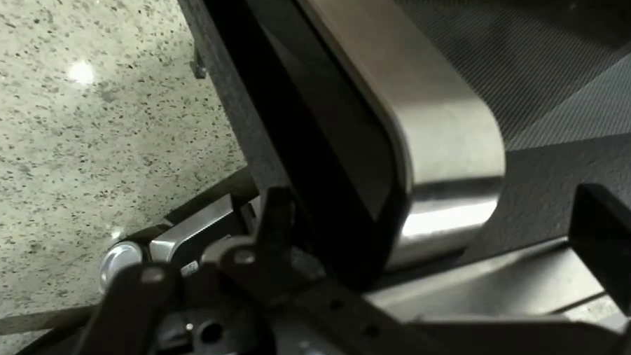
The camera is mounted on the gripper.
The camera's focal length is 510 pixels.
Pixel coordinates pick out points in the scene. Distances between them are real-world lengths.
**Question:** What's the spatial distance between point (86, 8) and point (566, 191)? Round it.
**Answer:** 0.29m

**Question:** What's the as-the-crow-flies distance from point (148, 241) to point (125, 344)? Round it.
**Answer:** 0.45m

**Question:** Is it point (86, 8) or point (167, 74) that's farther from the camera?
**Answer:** point (167, 74)

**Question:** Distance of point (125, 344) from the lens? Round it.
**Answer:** 0.09m

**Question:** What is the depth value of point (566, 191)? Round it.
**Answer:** 0.18m

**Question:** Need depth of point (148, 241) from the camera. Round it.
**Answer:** 0.51m

